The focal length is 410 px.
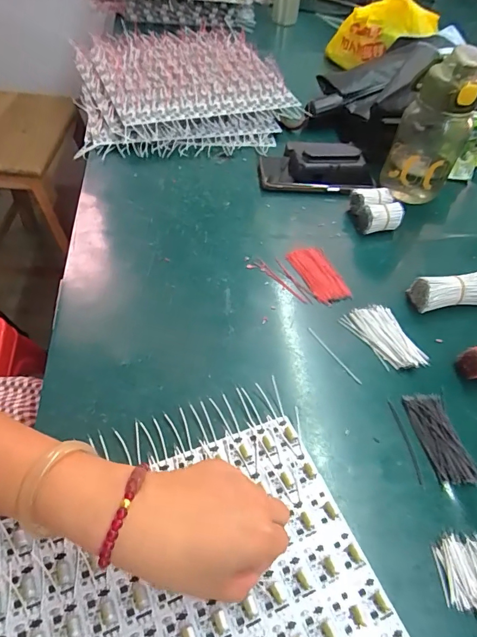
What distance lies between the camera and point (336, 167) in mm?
596

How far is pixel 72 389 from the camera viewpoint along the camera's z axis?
368 mm

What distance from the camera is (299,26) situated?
99.4 centimetres

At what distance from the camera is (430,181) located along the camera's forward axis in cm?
57.3

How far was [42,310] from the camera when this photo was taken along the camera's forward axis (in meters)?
1.291

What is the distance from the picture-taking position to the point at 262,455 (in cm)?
34.3

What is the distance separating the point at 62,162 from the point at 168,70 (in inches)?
27.70

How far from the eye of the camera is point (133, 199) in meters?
0.551

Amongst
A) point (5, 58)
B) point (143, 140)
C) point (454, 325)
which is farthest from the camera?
point (5, 58)

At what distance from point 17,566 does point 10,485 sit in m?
0.079

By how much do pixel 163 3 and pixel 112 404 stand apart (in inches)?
34.92

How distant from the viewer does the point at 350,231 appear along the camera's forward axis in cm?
55.9

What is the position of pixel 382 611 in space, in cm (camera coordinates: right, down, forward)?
(10.4, 21.1, 27.4)

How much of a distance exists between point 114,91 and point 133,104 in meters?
0.046

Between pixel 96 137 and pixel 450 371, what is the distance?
1.852 feet

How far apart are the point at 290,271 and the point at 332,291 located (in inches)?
2.18

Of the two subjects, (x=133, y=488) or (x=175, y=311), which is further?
(x=175, y=311)

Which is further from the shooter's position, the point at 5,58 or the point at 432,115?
the point at 5,58

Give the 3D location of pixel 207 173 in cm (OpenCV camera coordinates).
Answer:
(-4.5, -20.6, 62.1)

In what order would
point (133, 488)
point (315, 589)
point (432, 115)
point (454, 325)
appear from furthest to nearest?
point (432, 115)
point (454, 325)
point (315, 589)
point (133, 488)

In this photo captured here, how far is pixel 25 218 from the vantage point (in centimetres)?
145.4

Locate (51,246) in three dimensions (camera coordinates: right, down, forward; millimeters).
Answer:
(-682, -255, 1517)

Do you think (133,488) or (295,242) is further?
(295,242)
